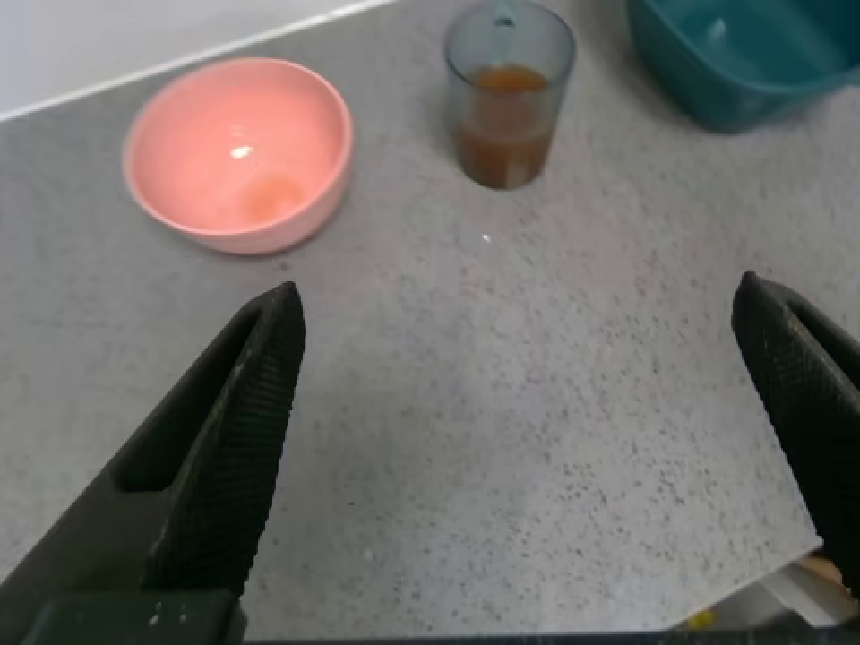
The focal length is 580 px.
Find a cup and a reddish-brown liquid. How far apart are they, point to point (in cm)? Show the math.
Cup: at (509, 47), depth ≈ 39.9 cm
Reddish-brown liquid: at (506, 128), depth ≈ 38.2 cm
Difference across the image ≈ 6.2 cm
Depth difference = 39.9 − 38.2 = 1.7 cm
Total distance = √(difference across the image² + depth difference²) = √(6.2² + 1.7²) = 6.4 cm
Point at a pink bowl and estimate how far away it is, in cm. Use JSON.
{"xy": [239, 144], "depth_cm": 43.1}
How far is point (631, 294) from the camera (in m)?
0.416
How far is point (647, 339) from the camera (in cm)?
40.2
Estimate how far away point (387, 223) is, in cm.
43.9
